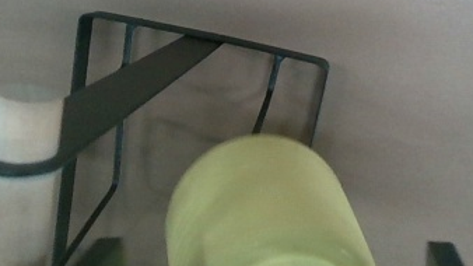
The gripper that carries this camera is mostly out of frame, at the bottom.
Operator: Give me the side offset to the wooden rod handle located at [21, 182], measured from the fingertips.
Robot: Should be 5.0 cm to the left.
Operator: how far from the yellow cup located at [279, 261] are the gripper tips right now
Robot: The gap is 1.5 cm.
